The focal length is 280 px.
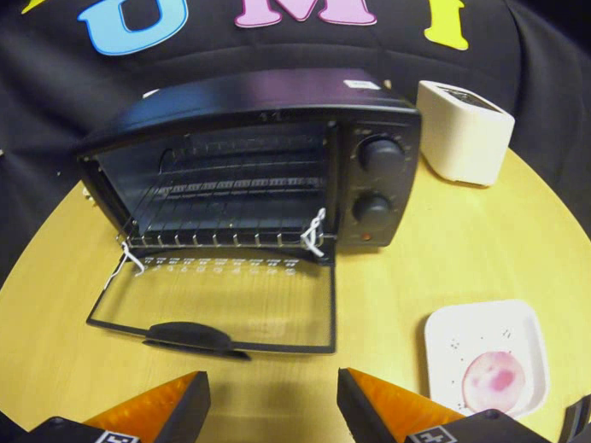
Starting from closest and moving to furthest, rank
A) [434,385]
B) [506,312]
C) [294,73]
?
1. [434,385]
2. [506,312]
3. [294,73]

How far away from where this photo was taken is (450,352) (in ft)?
0.669

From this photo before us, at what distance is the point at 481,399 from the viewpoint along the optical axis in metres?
0.159

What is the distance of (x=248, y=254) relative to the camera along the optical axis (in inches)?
12.57

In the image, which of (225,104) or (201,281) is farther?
(201,281)

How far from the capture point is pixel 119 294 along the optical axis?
289 mm

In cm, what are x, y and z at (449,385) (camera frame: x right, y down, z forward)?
(14.3, 15.7, 17.8)

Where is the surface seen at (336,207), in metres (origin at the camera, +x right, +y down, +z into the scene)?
(0.039, -0.015, 0.260)

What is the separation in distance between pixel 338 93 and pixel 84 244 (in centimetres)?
45.5

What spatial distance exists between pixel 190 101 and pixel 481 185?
47.5cm

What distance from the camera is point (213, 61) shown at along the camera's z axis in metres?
0.593

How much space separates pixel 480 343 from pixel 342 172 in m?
0.229

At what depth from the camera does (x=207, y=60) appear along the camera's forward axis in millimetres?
587

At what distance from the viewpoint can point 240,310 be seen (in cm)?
26.6

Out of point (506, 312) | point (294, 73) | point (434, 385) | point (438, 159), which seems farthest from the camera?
point (438, 159)

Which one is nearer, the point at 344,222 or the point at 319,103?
the point at 319,103

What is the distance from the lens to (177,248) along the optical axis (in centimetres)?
31.3

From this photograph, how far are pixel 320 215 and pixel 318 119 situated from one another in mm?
113

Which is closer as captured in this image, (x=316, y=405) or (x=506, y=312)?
(x=316, y=405)

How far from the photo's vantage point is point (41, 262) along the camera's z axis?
360mm

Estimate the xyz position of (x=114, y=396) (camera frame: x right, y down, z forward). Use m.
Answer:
(-0.183, 0.196, 0.183)

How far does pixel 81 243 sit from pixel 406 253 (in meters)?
0.503

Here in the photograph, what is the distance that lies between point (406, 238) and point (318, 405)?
0.243m
